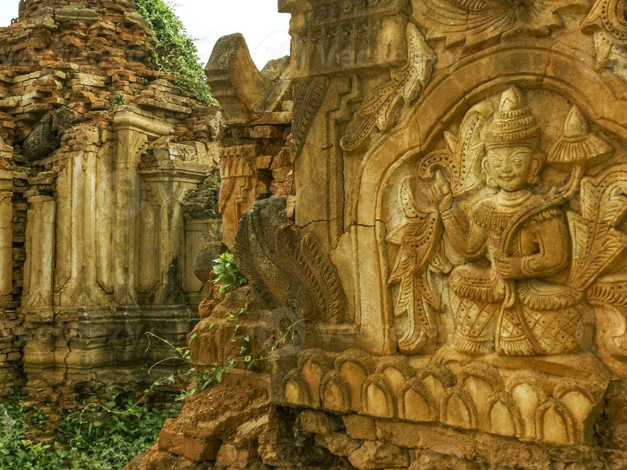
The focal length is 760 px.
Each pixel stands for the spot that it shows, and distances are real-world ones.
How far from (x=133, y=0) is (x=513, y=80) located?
36.2ft

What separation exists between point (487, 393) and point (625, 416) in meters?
0.64

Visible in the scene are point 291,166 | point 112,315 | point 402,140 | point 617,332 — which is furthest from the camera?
point 112,315

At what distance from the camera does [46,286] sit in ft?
36.4

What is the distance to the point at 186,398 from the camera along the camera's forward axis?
18.4 ft

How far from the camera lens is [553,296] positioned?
3.60 m

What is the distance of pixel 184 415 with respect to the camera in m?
5.18

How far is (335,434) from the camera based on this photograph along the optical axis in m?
4.33

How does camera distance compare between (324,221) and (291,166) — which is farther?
(291,166)

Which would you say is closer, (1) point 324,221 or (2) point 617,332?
(2) point 617,332

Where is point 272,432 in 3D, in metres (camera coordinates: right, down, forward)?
(-0.24, 1.16, 4.55)

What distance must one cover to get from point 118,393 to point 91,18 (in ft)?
20.5

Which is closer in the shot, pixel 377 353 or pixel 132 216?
pixel 377 353

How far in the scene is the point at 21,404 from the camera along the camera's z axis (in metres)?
10.6

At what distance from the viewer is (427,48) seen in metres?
4.05

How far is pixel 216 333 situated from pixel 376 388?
5.39 ft

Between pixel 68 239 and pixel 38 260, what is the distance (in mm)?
573

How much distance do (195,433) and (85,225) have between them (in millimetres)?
6660

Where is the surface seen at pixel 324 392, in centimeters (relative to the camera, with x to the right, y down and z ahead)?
(6, 88, 432)

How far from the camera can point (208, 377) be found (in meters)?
5.37

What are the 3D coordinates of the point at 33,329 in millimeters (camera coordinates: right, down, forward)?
(-4062, 1371, 11159)

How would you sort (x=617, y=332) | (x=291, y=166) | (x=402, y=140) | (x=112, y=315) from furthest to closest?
1. (x=112, y=315)
2. (x=291, y=166)
3. (x=402, y=140)
4. (x=617, y=332)

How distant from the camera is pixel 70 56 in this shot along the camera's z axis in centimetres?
1239
